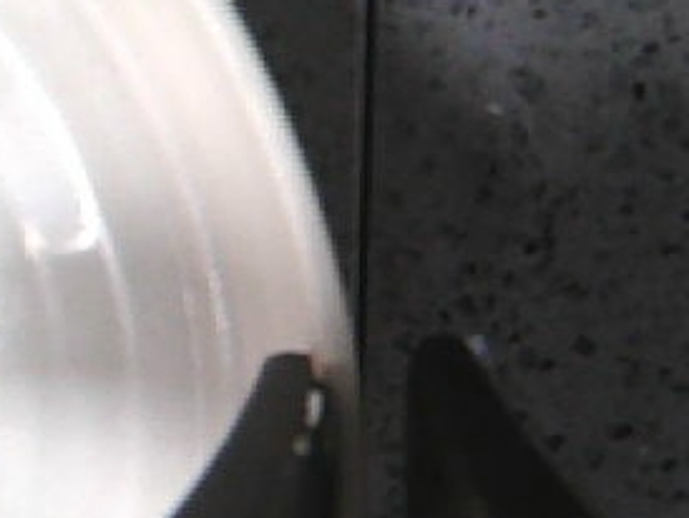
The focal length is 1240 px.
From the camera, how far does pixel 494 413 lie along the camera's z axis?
100 millimetres

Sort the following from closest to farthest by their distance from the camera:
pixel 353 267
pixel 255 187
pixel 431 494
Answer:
pixel 431 494
pixel 255 187
pixel 353 267

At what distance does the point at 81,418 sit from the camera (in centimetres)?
14.1

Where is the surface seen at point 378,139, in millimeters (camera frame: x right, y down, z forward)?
(4, -13, 139)

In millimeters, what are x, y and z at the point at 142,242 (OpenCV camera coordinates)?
(-21, -2, 132)

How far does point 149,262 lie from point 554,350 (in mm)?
47

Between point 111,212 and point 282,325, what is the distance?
2.3 cm

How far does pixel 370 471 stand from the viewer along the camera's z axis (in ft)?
0.487

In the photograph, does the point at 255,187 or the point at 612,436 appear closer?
the point at 255,187

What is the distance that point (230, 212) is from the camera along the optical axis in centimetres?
12.5

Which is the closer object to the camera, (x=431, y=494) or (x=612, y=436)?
(x=431, y=494)

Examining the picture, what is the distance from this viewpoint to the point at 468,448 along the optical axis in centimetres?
9.4

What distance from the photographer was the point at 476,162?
13.8cm

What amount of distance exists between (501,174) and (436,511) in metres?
0.053

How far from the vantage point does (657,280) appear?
0.456 feet

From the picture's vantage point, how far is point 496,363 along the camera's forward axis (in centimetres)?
14.4

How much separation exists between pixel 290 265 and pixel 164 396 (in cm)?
2.6

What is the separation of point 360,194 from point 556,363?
2.9 cm

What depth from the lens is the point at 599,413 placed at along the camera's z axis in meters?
0.144

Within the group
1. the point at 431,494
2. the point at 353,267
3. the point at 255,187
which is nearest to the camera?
the point at 431,494

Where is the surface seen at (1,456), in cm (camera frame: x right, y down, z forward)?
(-3.9, 2.2, 14.4)

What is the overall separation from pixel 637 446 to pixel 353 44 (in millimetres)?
56

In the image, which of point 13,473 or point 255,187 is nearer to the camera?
point 255,187
